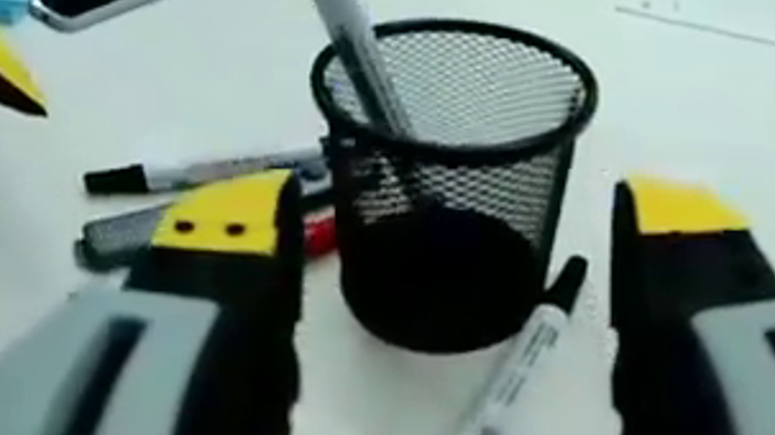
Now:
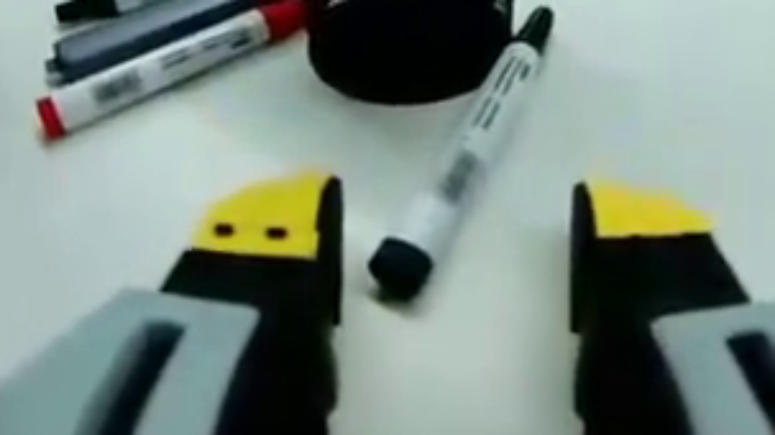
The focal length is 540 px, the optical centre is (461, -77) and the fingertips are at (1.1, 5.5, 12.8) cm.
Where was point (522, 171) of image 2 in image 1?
[544, 422]
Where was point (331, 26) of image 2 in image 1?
[363, 253]
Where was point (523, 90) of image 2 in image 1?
[549, 356]
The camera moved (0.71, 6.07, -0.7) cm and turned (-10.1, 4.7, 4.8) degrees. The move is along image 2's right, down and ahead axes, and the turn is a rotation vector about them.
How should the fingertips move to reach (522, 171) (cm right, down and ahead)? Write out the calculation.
In image 1: (544, 422)
Lens distortion: too large to triangulate
Depth ≈ 14.3 cm
Right of the camera ≈ 1.8 cm
Down from the camera ≈ 7.1 cm
From the fingertips = (right, down, depth) − fingertips = (1.8, 7.1, 14.3) − (1.1, 5.5, 12.8) = (0.7, 1.6, 1.5) cm
Would closing now pinch that exact spot? no
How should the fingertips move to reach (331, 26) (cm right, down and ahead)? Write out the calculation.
In image 1: (363, 253)
Lens distortion: too large to triangulate
Depth ≈ 17.0 cm
Right of the camera ≈ -4.2 cm
Down from the camera ≈ 3.4 cm
From the fingertips = (right, down, depth) − fingertips = (-4.2, 3.4, 17.0) − (1.1, 5.5, 12.8) = (-5.3, -2.1, 4.2) cm
Would closing now pinch that exact spot? no
